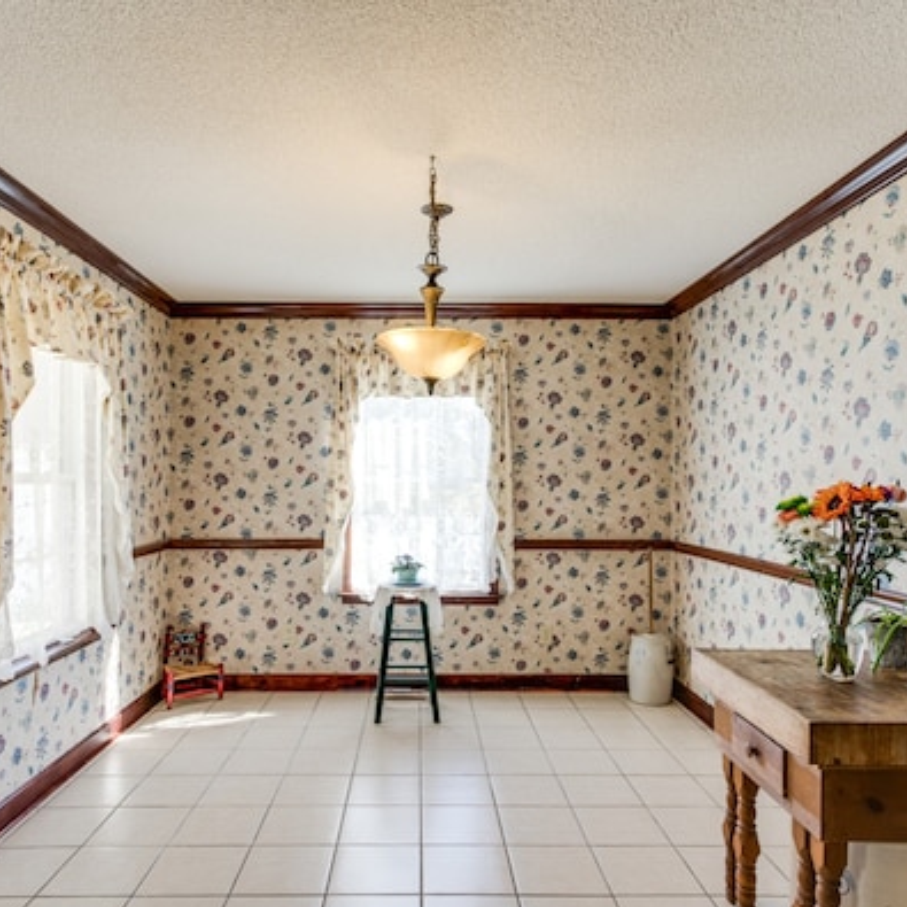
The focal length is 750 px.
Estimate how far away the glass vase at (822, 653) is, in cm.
208.8
